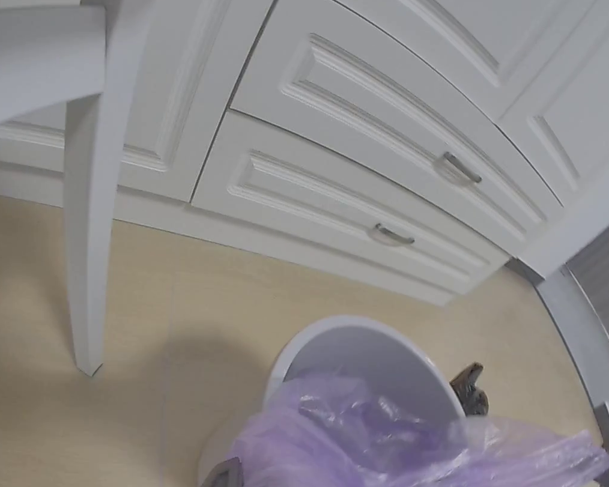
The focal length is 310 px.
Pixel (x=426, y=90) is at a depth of 0.443 meters.
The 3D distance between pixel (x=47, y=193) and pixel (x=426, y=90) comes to 0.624 meters.
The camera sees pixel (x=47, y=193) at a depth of 0.425 meters.
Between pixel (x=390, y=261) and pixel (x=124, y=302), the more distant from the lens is pixel (x=390, y=261).
